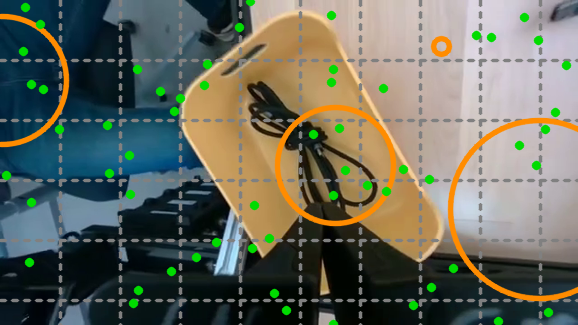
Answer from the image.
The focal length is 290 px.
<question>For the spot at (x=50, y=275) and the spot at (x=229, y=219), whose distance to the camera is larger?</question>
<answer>spot at (x=50, y=275)</answer>
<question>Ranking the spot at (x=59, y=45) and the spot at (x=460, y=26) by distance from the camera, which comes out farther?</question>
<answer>spot at (x=59, y=45)</answer>
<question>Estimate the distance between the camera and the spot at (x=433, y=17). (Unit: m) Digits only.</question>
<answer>0.241</answer>
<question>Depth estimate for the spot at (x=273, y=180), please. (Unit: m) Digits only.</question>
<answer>0.305</answer>
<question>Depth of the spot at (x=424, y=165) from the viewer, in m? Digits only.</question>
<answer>0.271</answer>
